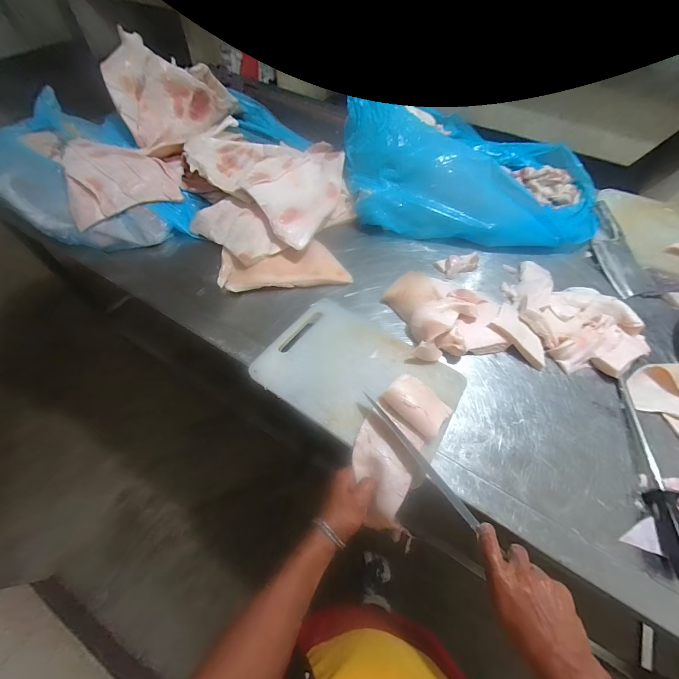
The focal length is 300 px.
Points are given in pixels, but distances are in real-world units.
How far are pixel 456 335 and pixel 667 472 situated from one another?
0.41 meters

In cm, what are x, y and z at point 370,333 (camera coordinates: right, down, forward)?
(6.3, -1.2, 61.1)

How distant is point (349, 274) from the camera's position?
0.71m

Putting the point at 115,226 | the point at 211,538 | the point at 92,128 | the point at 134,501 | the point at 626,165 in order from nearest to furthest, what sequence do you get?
the point at 115,226 < the point at 92,128 < the point at 211,538 < the point at 134,501 < the point at 626,165

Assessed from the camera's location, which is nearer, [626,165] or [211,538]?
[211,538]

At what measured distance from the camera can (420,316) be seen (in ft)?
2.00

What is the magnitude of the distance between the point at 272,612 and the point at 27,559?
154.7 centimetres

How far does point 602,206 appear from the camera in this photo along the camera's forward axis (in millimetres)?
825

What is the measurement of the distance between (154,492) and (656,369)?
161.4 cm

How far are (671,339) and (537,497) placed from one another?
524mm

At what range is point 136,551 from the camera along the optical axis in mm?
1075

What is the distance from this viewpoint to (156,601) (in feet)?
3.19

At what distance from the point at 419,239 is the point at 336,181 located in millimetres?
271

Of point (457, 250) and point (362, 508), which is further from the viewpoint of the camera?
point (457, 250)

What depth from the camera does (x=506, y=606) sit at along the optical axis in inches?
13.06

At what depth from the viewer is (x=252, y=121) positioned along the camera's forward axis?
1057 mm

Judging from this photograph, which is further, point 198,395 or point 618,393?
point 198,395

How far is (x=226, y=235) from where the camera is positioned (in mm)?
717

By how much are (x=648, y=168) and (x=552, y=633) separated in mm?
2546

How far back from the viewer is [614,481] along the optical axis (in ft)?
1.65

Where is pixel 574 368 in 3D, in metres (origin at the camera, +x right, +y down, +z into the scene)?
(0.472, 0.058, 0.610)

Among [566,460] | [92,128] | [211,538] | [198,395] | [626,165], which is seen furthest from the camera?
[626,165]

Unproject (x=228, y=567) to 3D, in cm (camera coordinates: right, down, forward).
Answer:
(-37.3, 76.4, 102.1)
